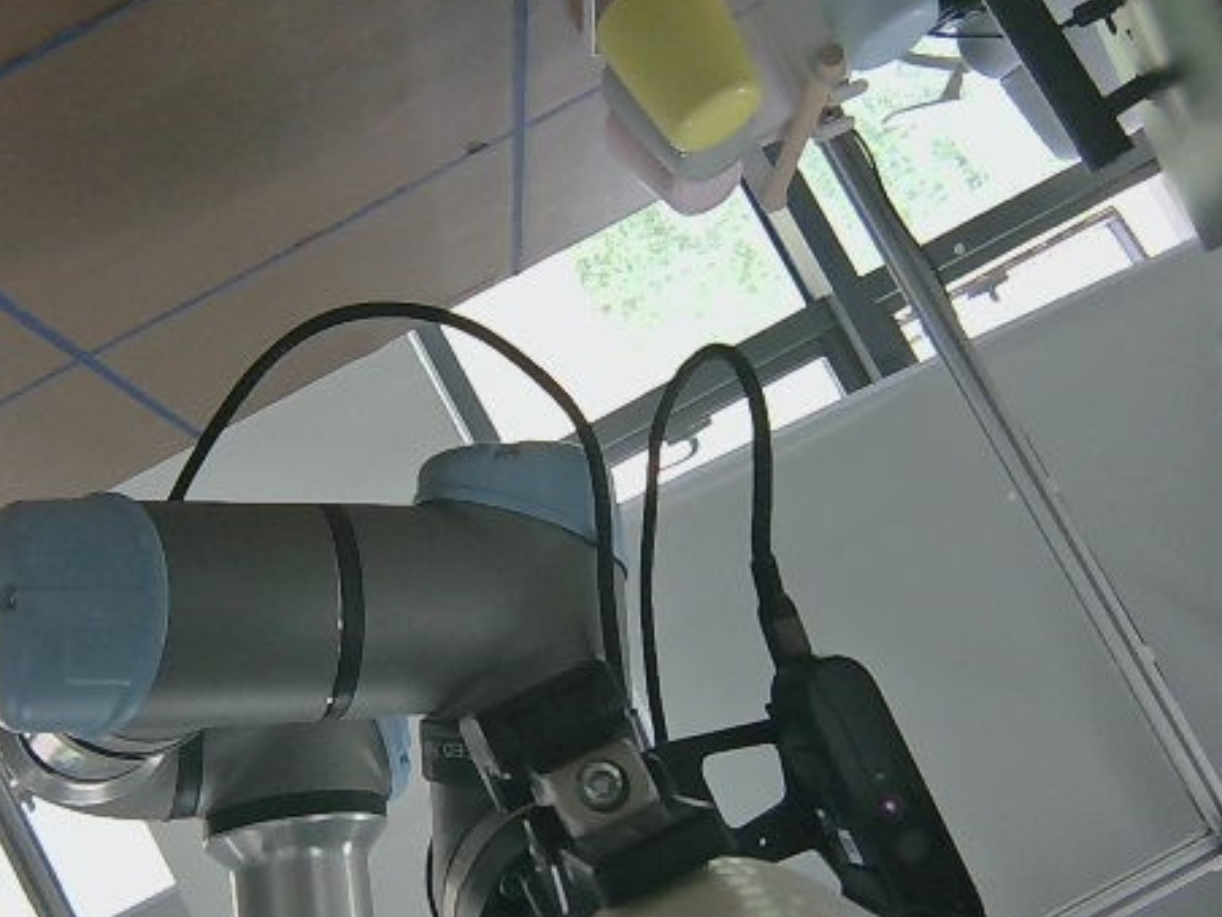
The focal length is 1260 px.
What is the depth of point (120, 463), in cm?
133.6
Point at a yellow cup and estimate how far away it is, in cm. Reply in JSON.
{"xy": [671, 41], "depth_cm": 69.6}
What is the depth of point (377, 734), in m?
0.686
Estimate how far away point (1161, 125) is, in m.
1.172
